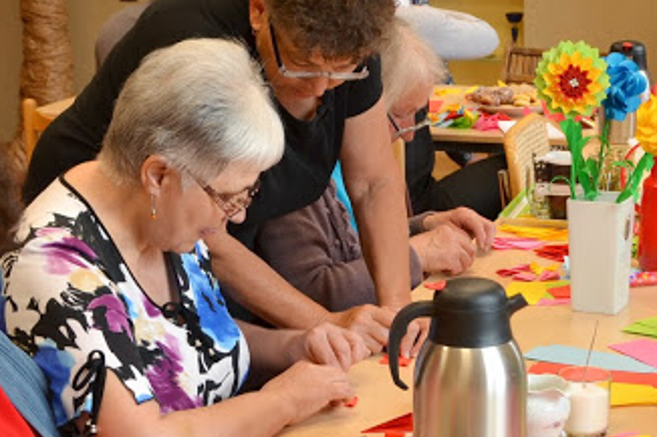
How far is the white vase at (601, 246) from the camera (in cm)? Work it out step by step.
Opposite edges: (602, 193), (602, 315)
True size ≈ 24.0 cm
Apparent size = 315 - 193 = 122 px
Focal length ≈ 1330 px
Depth = focal length * true size / apparent size = 1330 * 24.0 / 122 = 261.6 cm
